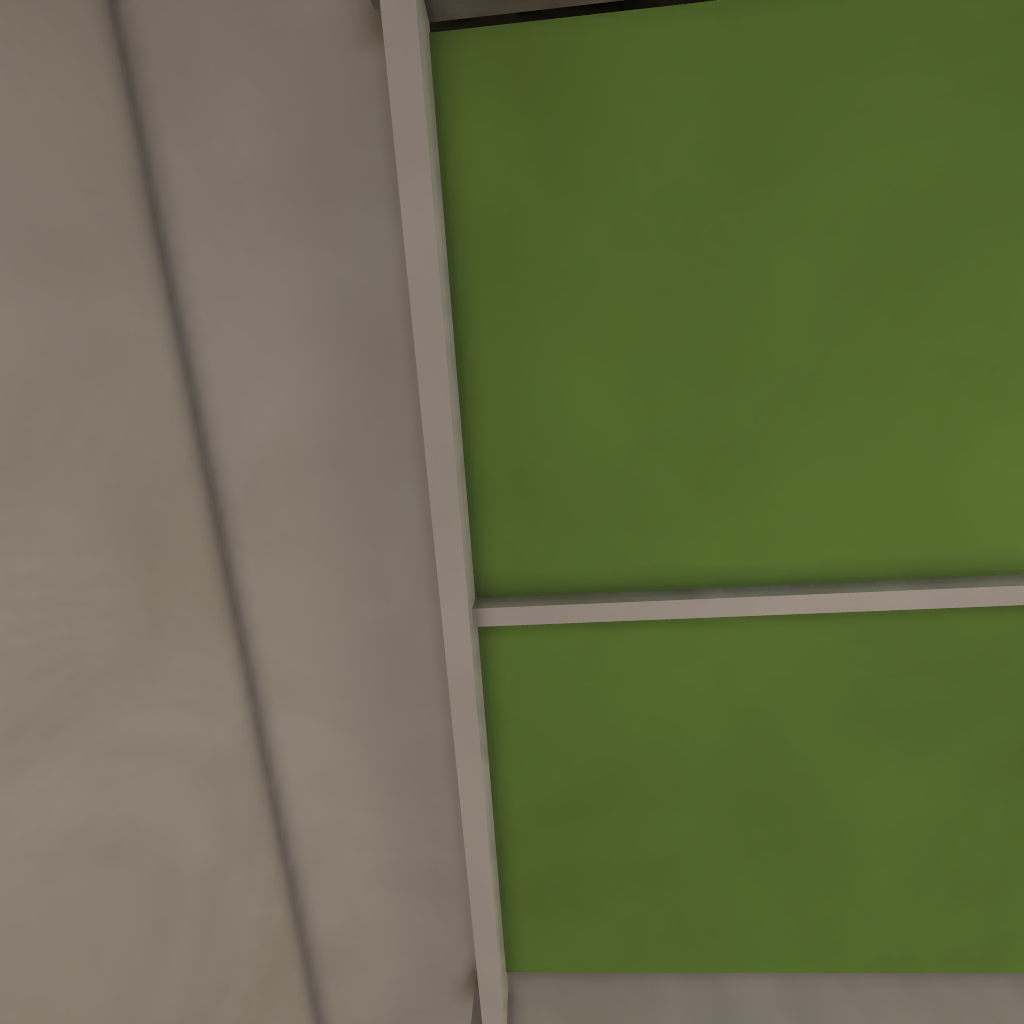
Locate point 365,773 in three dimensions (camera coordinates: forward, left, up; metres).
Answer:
(0.742, 0.288, -0.515)

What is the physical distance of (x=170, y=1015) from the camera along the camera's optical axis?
1.753ft

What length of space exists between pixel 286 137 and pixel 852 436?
935 mm

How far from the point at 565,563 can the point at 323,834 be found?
0.77m

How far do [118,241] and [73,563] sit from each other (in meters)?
0.44

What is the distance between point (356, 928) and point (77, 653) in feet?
2.74

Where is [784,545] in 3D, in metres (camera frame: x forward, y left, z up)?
(0.582, -0.421, -0.052)

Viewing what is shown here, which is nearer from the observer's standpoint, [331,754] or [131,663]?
[131,663]

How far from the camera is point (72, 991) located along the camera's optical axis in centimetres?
42.7

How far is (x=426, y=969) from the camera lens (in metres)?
0.83

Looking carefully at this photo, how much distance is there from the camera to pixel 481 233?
1.704 feet

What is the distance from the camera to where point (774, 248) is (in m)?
0.51

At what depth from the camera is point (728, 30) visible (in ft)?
1.54

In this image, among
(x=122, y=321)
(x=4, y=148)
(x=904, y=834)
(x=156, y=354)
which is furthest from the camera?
(x=904, y=834)

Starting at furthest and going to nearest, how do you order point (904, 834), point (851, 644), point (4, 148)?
point (904, 834)
point (851, 644)
point (4, 148)

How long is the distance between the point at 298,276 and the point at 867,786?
4.153 ft

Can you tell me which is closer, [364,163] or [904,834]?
[364,163]

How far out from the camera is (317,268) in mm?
581

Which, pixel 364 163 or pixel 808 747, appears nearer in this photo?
pixel 364 163

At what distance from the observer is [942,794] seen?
649 millimetres

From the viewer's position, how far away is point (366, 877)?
787 millimetres

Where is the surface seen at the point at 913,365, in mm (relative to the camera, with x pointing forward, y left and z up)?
(530, -565, 206)

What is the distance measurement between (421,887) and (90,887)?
571mm
